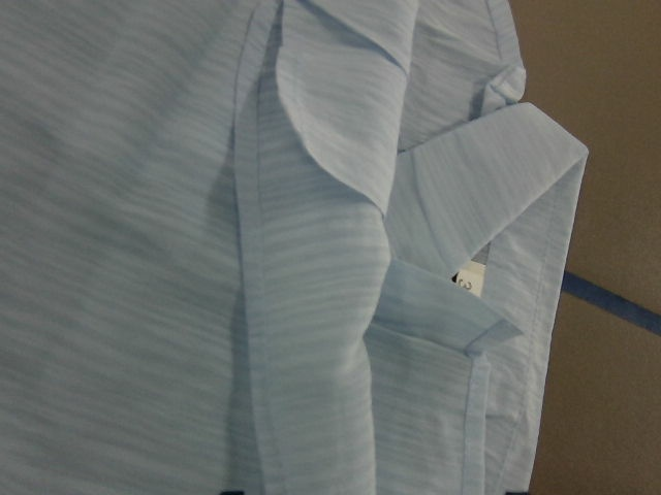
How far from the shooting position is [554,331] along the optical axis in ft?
0.70

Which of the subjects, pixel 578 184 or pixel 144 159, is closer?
pixel 144 159

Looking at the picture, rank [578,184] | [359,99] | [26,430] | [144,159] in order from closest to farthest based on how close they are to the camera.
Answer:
[26,430] < [144,159] < [359,99] < [578,184]

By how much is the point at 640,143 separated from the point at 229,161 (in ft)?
0.74

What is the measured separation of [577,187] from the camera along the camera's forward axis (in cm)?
23.4

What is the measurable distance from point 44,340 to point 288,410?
0.256 feet

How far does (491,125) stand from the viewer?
22.3 centimetres

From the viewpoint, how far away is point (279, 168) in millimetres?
170

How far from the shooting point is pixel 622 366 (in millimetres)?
223

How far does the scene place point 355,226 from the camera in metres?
0.17

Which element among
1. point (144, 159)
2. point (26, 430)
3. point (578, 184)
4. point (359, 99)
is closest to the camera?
point (26, 430)

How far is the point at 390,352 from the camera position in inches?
7.19

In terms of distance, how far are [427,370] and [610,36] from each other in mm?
226

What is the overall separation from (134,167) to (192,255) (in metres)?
0.04

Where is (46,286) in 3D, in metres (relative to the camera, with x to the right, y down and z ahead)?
(-0.087, 0.012, 0.146)

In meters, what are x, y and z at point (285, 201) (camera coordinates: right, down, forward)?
(-0.016, -0.016, 0.168)

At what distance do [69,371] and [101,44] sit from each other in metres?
0.11

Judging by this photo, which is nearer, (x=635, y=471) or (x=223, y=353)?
(x=223, y=353)

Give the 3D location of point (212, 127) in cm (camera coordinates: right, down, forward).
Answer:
(-4.4, -4.3, 17.5)

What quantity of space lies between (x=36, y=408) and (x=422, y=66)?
20.1cm

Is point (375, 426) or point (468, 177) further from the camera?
point (468, 177)

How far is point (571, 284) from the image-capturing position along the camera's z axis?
0.734 feet

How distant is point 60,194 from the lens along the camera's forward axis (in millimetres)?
153
